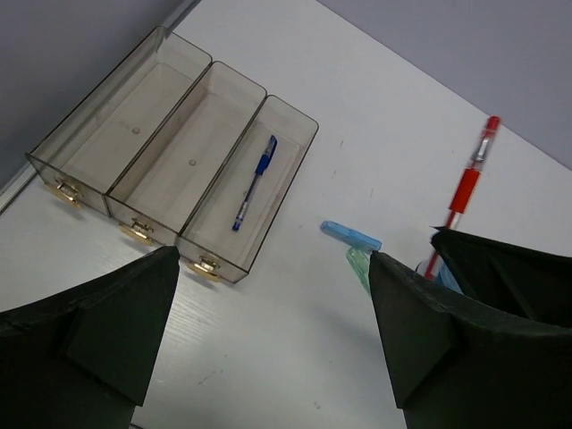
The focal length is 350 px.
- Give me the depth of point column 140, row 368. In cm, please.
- 11.4 cm
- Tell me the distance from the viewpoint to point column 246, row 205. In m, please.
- 0.441 m
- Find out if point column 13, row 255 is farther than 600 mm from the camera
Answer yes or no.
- No
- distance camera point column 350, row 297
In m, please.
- 0.454 m
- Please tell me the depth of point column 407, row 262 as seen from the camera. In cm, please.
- 50.2 cm
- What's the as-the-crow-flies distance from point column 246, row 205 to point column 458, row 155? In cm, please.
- 40.9 cm
